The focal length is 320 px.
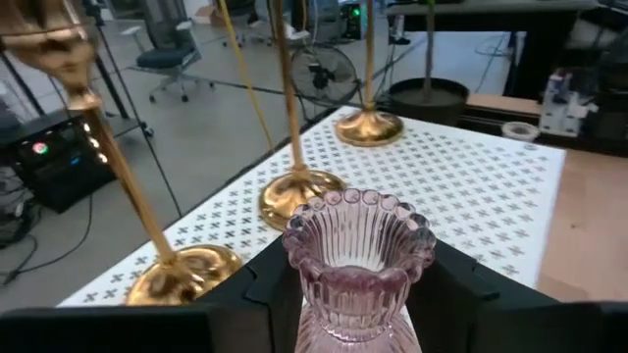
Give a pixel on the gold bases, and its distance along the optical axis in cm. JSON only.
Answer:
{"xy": [186, 275], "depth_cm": 16.6}

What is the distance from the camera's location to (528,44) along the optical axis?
76.7 centimetres

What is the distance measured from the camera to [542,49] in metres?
0.758

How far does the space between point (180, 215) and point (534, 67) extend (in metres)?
1.702

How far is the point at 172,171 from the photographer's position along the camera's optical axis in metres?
2.195

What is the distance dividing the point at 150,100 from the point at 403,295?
3847 millimetres

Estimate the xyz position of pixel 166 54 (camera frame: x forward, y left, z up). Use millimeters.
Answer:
(3170, 1511, 1262)

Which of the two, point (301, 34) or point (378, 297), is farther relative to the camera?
point (301, 34)

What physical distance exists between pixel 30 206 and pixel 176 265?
2.439 m

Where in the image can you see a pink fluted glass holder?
(358, 255)

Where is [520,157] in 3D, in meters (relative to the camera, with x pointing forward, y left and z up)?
(0.256, -0.165, 0.018)

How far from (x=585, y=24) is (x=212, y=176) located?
6.290 ft

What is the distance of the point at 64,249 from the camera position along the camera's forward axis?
163.5 cm

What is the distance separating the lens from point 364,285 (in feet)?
0.237

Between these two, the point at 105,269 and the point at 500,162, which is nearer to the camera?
the point at 500,162

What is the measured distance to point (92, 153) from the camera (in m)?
2.027

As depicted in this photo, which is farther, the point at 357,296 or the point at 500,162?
the point at 500,162

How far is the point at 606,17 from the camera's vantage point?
2.367ft

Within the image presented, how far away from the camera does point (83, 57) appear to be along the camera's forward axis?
0.329ft
